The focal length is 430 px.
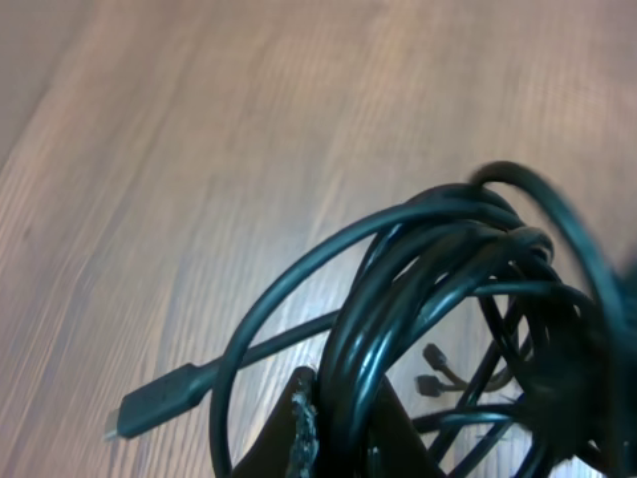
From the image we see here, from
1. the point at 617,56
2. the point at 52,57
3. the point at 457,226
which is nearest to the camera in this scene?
the point at 457,226

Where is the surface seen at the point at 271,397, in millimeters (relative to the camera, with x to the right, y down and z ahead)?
(-42, 142, 389)

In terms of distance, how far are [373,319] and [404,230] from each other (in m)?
0.024

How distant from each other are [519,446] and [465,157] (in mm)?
265

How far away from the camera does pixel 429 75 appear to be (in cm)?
45.5

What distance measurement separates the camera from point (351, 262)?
0.411 meters

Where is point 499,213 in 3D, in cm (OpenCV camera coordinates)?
(4.3, -0.6, 10.0)

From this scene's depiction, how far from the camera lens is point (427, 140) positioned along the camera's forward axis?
1.421ft

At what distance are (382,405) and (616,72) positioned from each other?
49.1 centimetres

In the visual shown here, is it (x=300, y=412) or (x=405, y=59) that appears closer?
(x=300, y=412)

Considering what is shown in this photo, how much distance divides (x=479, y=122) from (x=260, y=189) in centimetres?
23.4

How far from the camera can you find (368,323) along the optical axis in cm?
8.5

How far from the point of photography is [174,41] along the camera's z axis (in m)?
0.535

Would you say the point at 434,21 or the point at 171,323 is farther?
the point at 434,21

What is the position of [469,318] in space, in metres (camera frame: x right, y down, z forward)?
(0.135, 0.071, 0.376)

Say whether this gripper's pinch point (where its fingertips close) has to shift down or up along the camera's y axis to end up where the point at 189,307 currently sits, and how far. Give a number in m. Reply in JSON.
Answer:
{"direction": "down", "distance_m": 0.033}

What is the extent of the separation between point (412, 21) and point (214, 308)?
1.241ft

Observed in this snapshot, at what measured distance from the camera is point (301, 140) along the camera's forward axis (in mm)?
461

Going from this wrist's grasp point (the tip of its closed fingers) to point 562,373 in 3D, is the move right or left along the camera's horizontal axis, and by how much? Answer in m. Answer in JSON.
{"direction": "right", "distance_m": 0.050}

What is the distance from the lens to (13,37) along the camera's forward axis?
504 millimetres

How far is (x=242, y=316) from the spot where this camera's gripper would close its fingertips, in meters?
0.333

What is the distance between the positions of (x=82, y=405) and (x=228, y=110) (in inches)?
13.05

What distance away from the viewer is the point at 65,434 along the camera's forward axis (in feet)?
1.365

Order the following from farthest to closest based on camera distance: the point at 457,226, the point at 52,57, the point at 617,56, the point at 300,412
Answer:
1. the point at 52,57
2. the point at 617,56
3. the point at 457,226
4. the point at 300,412

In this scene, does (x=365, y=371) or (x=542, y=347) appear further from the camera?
(x=542, y=347)

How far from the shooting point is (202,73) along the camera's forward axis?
1.680ft

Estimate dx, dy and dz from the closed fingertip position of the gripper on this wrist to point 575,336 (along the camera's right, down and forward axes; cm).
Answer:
(5.6, -1.0, 0.5)
